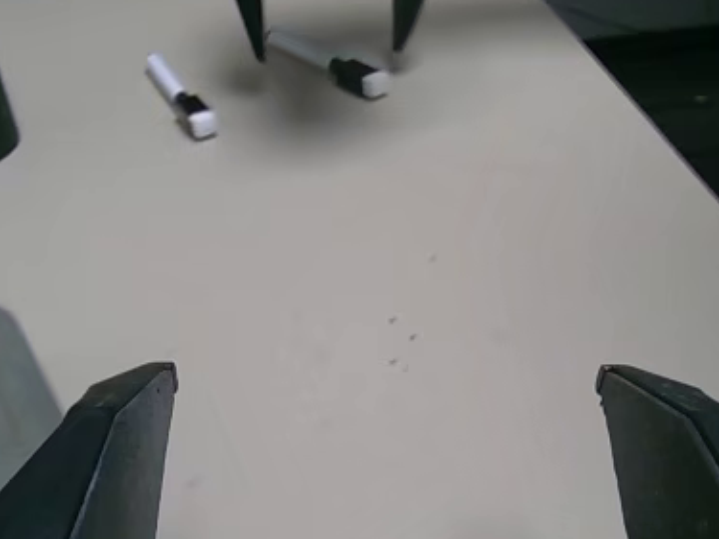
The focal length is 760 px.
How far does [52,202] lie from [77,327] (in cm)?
9.5

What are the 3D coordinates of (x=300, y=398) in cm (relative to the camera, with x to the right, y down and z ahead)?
(-1.7, 3.7, 21.5)

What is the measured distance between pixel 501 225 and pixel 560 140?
0.223ft

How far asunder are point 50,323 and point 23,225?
0.076 m

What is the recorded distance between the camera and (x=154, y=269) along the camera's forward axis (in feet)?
0.908

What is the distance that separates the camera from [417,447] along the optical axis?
0.196 meters

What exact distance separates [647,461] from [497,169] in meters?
0.216

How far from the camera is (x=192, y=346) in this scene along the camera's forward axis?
23.9cm

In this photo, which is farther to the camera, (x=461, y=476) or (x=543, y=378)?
(x=543, y=378)

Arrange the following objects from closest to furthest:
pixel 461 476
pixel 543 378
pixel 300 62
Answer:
pixel 461 476 → pixel 543 378 → pixel 300 62

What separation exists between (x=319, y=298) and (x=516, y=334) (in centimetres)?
6.6

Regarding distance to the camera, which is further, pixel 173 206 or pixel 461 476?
pixel 173 206

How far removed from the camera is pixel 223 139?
36.0cm

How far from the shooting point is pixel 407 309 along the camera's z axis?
243mm

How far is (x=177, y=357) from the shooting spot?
0.235 metres

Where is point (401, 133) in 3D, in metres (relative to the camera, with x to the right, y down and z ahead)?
(0.019, -0.061, 0.345)

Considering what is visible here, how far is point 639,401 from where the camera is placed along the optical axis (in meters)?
0.109

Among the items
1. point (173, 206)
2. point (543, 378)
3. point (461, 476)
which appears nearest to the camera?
point (461, 476)

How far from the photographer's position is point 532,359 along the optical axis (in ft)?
0.720

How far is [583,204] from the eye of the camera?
11.14 inches

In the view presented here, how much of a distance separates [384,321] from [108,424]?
0.150 m

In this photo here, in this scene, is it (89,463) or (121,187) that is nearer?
(89,463)

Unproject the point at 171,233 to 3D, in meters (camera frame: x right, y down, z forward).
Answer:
(-0.073, -0.014, 0.295)
